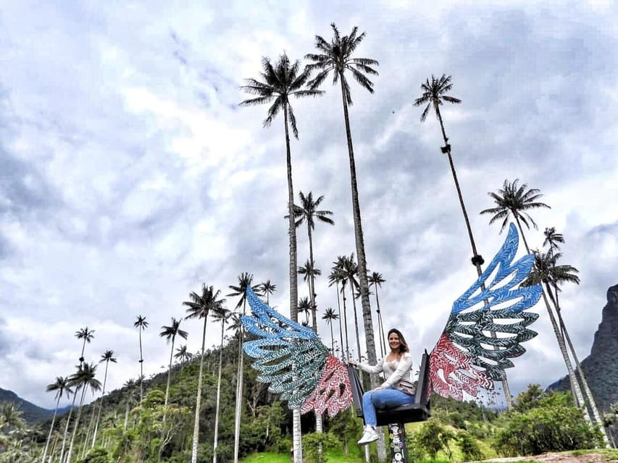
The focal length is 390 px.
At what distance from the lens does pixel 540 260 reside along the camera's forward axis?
72.0 feet

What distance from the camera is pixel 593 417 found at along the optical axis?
22219mm

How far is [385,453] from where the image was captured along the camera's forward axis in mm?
13148

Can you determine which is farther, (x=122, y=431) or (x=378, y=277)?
(x=378, y=277)

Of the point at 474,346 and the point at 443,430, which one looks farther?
the point at 443,430

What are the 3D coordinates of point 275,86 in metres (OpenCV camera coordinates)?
(-1.64, -7.15, 19.12)

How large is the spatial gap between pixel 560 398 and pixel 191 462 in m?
23.8

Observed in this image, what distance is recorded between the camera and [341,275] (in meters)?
32.8

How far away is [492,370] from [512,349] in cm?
35

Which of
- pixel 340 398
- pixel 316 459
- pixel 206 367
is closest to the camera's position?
pixel 340 398

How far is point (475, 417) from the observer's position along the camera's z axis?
37.3 meters

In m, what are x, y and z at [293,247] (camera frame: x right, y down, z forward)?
(-0.67, 0.72, 17.14)

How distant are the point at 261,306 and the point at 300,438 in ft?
37.1

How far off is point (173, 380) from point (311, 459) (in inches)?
1566

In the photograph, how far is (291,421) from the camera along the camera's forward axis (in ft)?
105

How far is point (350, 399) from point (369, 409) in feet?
3.20

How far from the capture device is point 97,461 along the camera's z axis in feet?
85.4

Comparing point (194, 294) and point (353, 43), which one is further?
point (194, 294)

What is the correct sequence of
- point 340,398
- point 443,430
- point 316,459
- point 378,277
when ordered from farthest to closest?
point 378,277, point 316,459, point 443,430, point 340,398

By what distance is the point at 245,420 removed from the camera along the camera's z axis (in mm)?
33781

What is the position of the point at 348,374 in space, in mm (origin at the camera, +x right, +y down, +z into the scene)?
(538, 1931, 5246)

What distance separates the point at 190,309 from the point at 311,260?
1040cm

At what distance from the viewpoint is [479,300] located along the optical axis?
186 inches
